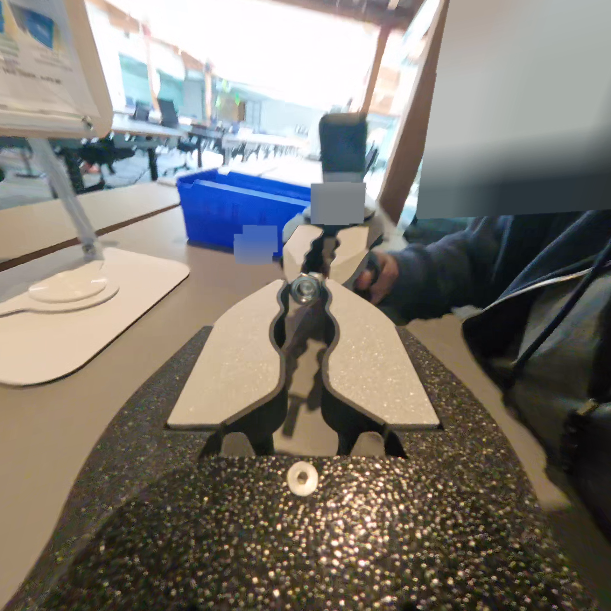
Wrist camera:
Input: quick check: the spot at pixel (253, 339) or the spot at pixel (517, 416) closer to cam?
Output: the spot at pixel (253, 339)
Input: quick check: the spot at pixel (204, 300) or the spot at pixel (59, 344) closer to cam?
Output: the spot at pixel (59, 344)
Input: quick check: the spot at pixel (176, 113) or the spot at pixel (420, 387) closer to cam?
Output: the spot at pixel (420, 387)
Input: Estimate depth: the spot at pixel (102, 128). In millimetres, please.
Output: 312mm
Input: how far apart the spot at pixel (420, 387) and the spot at pixel (176, 113)
In millimetres, please.
Output: 5228mm
Input: What's the as-the-crow-flies distance from the spot at pixel (204, 300) to the spot at pixel (253, 339)? In millimetres, please.
Output: 253mm
